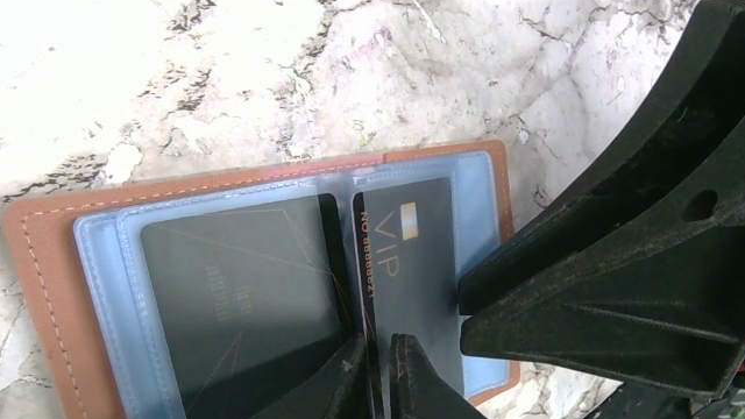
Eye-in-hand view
In which direction, leftward or rightward from the camera, would a sideways sweep of the black card marked VIP at column 412, row 258 bring it into contact with the greyish card at column 236, row 299? Format: JSON
Answer: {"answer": "leftward"}
Looking at a transparency of this image from its reverse side, is the greyish card at column 236, row 299 to the right or left? Format: JSON
Answer: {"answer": "right"}
